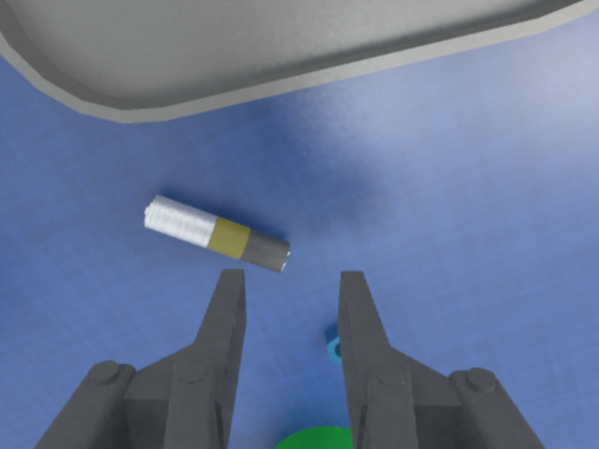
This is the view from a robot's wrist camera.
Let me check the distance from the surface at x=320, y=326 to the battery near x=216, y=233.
Close to 55 millimeters.
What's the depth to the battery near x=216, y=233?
135 millimeters or so.
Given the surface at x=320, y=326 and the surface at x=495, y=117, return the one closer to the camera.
The nearer one is the surface at x=495, y=117.
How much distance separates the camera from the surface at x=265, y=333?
165 millimeters or so.
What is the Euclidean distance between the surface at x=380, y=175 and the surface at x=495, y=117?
Approximately 36 millimeters.
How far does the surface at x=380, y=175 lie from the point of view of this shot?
The camera is 139 millimeters from the surface at x=380, y=175.
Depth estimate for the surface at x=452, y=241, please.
149 millimeters, roughly.
